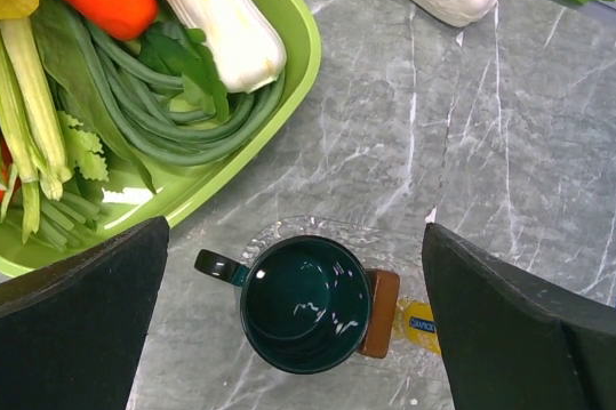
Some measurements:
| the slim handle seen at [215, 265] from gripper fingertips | 6 in |
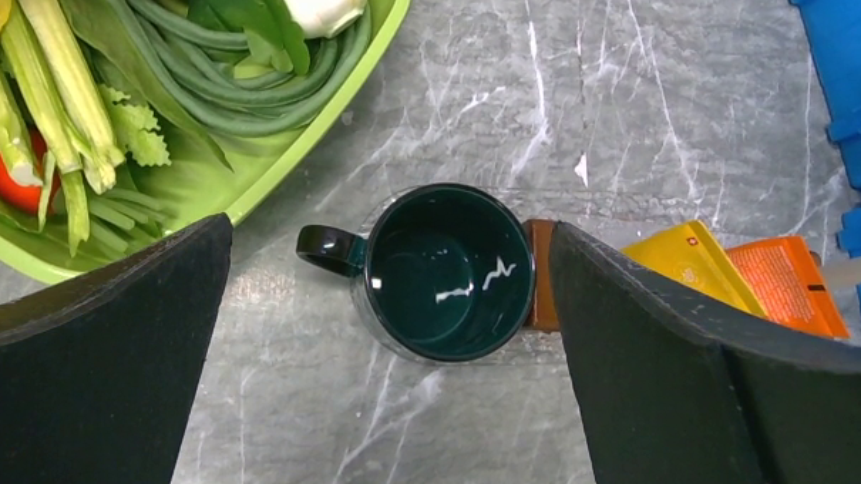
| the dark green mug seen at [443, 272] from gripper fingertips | 8 in |
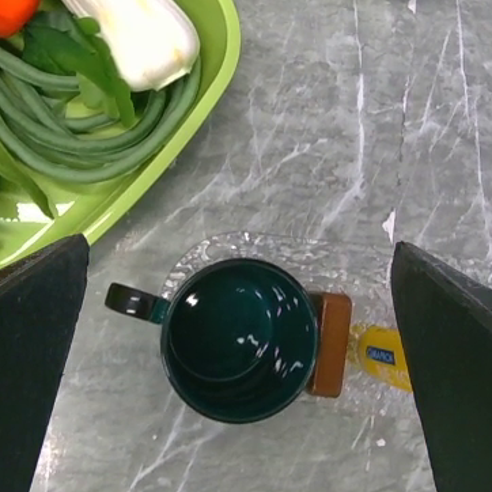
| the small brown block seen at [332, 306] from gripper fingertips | 7 in |
